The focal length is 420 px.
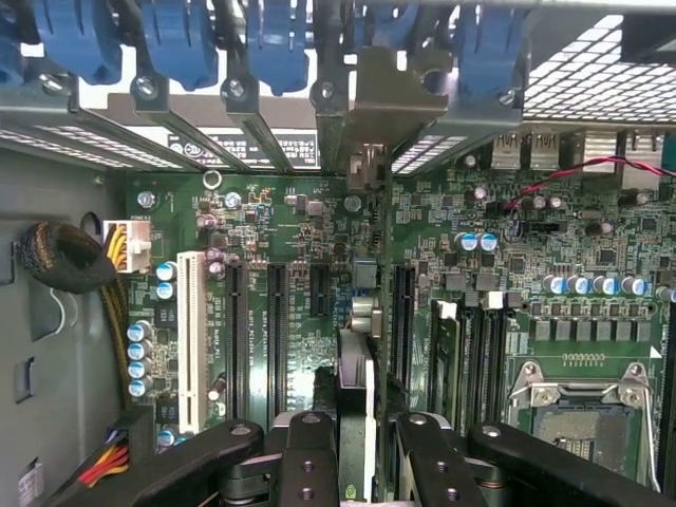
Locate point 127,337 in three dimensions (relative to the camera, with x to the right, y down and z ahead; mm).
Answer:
(-103, 39, 204)

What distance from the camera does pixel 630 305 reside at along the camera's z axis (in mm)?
210

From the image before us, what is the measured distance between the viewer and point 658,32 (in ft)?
0.227

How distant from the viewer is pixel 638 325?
0.208m

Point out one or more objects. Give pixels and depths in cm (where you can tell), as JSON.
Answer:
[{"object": "green motherboard", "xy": [316, 227], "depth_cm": 20.4}, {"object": "blue latches", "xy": [174, 43], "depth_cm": 7.8}, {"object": "square silver CPU socket", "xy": [581, 406], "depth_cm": 21.2}, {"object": "gpu", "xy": [355, 380]}]

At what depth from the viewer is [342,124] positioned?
0.106m

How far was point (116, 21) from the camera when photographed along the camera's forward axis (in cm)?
8.5

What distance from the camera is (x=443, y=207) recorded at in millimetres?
205

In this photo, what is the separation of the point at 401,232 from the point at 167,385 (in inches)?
5.48

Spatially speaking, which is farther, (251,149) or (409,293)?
(409,293)

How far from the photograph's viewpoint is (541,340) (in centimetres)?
21.1

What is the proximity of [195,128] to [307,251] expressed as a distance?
98 millimetres

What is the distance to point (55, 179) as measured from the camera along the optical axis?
6.27 inches

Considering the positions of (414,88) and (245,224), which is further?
(245,224)

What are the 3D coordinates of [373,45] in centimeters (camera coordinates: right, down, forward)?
(0.8, -4.4, 8.6)

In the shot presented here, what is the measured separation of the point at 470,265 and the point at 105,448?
0.187 metres

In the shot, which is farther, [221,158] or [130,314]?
[130,314]

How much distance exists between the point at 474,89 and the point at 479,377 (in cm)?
16.2
